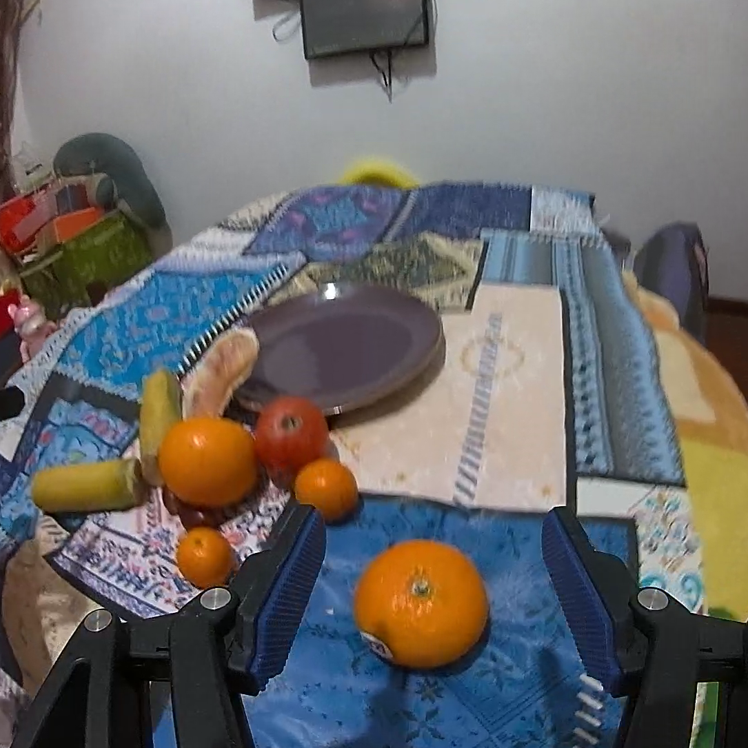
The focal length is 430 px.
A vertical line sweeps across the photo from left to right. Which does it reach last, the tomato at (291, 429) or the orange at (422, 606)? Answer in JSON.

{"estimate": "the orange"}

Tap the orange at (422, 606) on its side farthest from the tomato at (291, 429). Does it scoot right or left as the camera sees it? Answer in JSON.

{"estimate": "left"}

